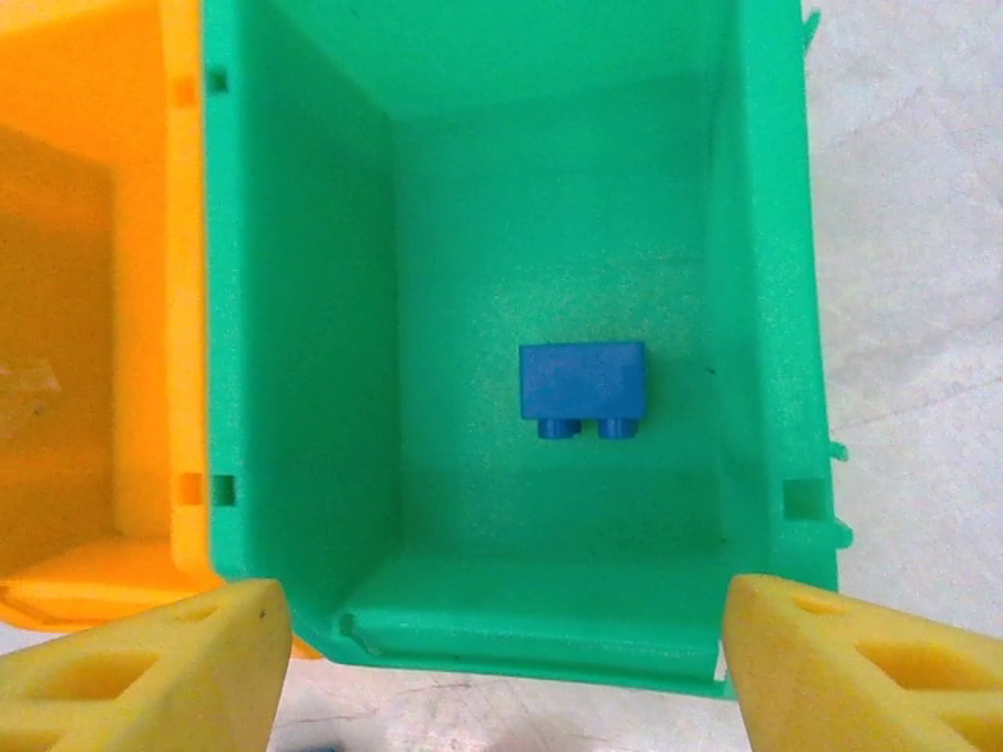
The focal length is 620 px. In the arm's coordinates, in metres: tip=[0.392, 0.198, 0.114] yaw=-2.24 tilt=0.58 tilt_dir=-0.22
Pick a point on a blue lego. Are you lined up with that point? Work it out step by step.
Blue lego: at (575, 383)
Spot straight below the gripper: (590, 513)
Error right in the image ≈ 0.001 m
Error up in the image ≈ 0.038 m
Image right, in the arm's axes = (cos(yaw), sin(yaw)) = (cos(-2.24), sin(-2.24)) = (-0.620, -0.784)
Image up, in the arm's axes = (-sin(yaw), cos(yaw)) = (0.784, -0.620)
Move = error right × image right + error up × image up = 0.001 × (-0.620, -0.784) + 0.038 × (0.784, -0.620) = (0.029, -0.024) m
Goal = tip + move = (0.392, 0.198) + (0.029, -0.024) = (0.421, 0.174) m
Distance to move = √(0.029² + (-0.024)²) = 0.038 m
Lined up (within 0.02 m)? 0.038 ≥ 0.02, so no
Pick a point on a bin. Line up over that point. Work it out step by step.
Bin: at (455, 184)
Spot straight below the gripper: (590, 513)
Error right in the image ≈ -0.041 m
Error up in the image ≈ 0.104 m
Image right, in the arm's axes = (cos(yaw), sin(yaw)) = (cos(-2.24), sin(-2.24)) = (-0.620, -0.784)
Image up, in the arm's axes = (-sin(yaw), cos(yaw)) = (0.784, -0.620)
Move = error right × image right + error up × image up = -0.041 × (-0.620, -0.784) + 0.104 × (0.784, -0.620) = (0.107, -0.032) m
Goal = tip + move = (0.392, 0.198) + (0.107, -0.032) = (0.499, 0.166) m
Distance to move = √(0.107² + (-0.032)²) = 0.112 m
Already lined up (within 0.02 m)? 0.112 ≥ 0.02, so no
